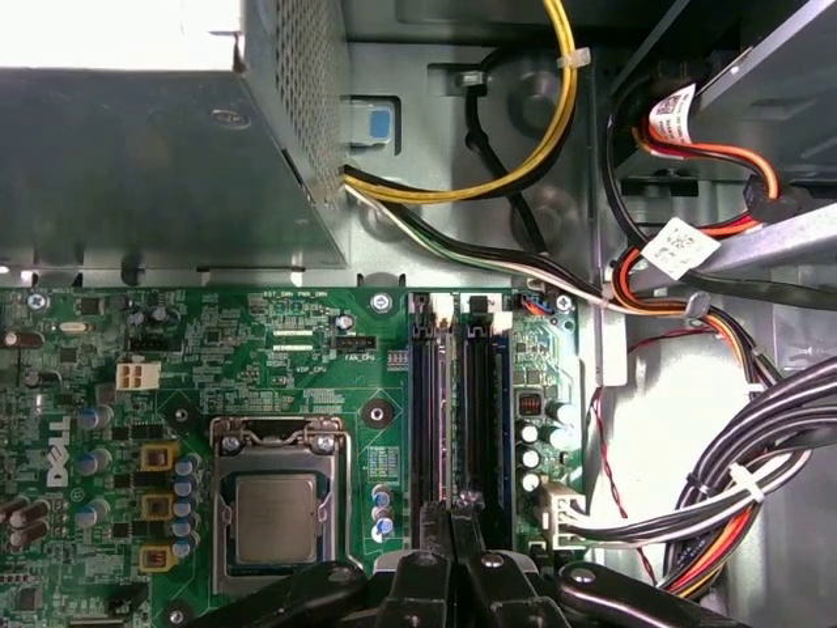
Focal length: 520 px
* **depth at the CPU:** 19.2 cm.
* **the CPU real width:** 3.1 cm.
